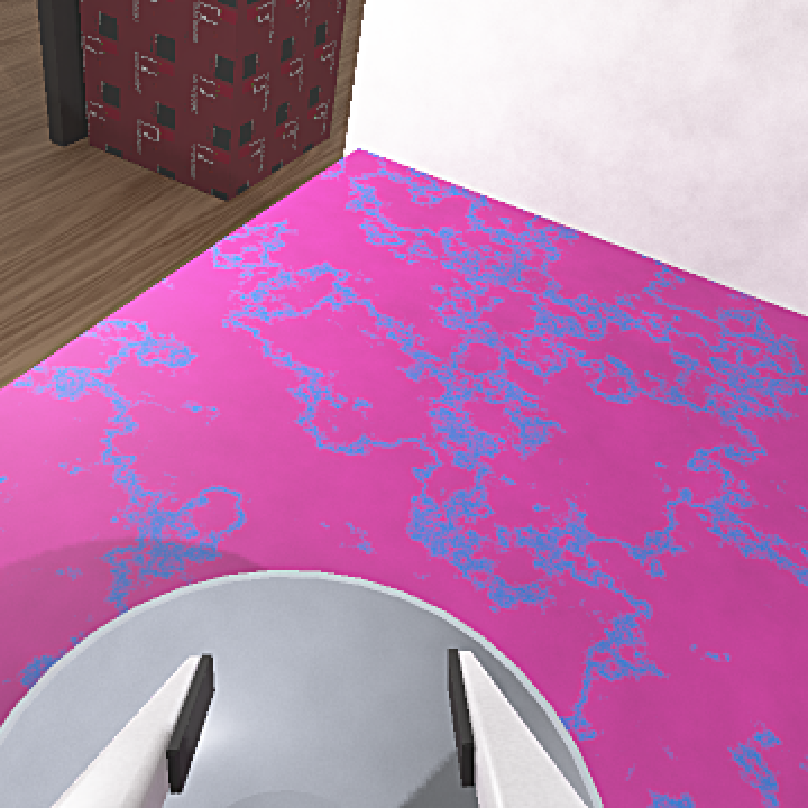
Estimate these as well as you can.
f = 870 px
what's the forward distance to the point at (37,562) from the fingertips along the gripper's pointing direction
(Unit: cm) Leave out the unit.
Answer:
18.9
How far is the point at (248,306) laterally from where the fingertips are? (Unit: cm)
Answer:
left 6.8
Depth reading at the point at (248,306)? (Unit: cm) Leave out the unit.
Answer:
51.3
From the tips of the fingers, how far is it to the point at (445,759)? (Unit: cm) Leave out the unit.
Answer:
16.1
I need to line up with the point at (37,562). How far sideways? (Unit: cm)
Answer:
left 13.1
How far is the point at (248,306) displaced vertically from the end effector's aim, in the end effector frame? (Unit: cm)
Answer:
up 1.5
